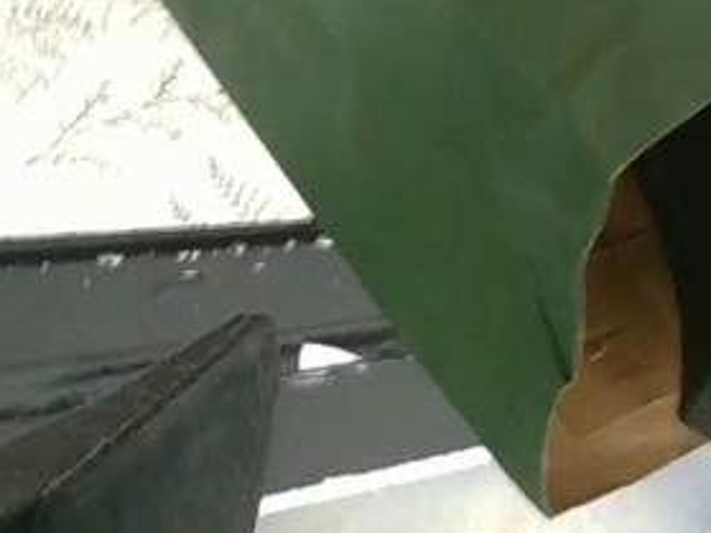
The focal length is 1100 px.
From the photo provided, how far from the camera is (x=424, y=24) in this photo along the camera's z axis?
18.3 centimetres

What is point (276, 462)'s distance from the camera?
504 millimetres

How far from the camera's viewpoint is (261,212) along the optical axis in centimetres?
45.6

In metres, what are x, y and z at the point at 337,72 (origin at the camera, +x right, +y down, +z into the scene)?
(-0.003, -0.039, 0.224)

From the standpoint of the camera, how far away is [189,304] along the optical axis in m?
0.455

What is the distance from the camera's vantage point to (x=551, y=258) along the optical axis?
0.173 metres

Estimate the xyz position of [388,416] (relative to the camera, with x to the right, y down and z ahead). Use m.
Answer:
(0.018, 0.069, 0.526)

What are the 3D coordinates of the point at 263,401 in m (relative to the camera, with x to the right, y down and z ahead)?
(-0.010, 0.016, 0.136)

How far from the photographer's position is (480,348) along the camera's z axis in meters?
0.211

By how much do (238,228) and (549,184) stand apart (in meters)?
0.297

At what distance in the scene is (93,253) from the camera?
42.9 centimetres

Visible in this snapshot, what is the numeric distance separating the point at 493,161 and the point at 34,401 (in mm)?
304

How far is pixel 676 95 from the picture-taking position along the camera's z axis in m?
0.153

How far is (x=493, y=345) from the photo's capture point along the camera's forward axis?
20.6cm
